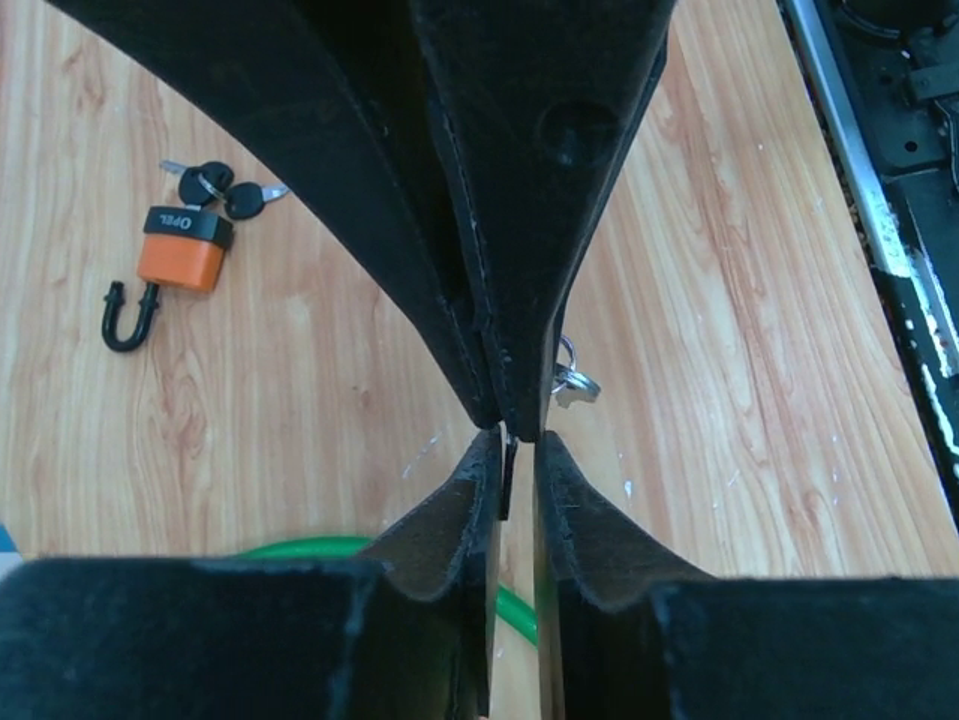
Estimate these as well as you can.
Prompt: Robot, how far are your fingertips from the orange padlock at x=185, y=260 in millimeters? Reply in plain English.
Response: Something like 285mm.

